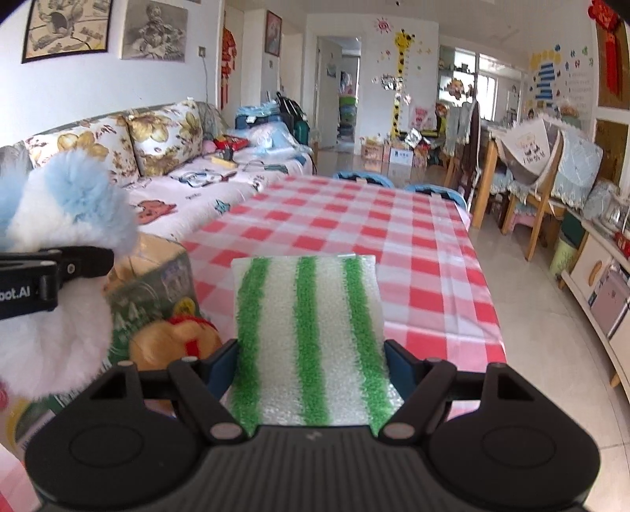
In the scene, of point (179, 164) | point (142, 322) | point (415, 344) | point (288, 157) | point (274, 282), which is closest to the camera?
point (274, 282)

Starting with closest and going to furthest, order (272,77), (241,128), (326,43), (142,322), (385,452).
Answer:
(385,452) < (142,322) < (241,128) < (272,77) < (326,43)

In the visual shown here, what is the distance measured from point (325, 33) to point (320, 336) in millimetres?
4143

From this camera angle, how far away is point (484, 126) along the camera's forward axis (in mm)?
1427

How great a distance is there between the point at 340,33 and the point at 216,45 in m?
2.18

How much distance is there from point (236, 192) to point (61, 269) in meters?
0.91

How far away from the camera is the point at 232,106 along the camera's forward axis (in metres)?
2.28

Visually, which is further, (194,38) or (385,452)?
(194,38)

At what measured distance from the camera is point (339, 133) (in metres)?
4.31

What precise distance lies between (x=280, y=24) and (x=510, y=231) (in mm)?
2922

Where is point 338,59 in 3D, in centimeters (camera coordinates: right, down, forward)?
(36.1, -319.2, 345.0)

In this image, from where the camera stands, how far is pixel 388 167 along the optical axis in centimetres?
327.5

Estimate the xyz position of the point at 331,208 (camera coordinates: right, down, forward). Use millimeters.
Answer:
(40, -154, 649)

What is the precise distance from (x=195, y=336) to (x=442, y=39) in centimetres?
449.8

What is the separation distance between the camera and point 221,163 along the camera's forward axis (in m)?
1.31

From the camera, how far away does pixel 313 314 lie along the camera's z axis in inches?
5.15

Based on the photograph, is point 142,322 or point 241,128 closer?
point 142,322

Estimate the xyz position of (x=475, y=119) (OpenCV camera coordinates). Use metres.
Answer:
(0.975, -0.948, 1.397)

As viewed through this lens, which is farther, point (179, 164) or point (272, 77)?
point (272, 77)

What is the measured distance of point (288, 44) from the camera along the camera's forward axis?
8.719ft

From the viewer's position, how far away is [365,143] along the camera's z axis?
11.442 feet

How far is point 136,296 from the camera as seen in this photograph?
0.22 m

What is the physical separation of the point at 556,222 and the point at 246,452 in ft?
7.24
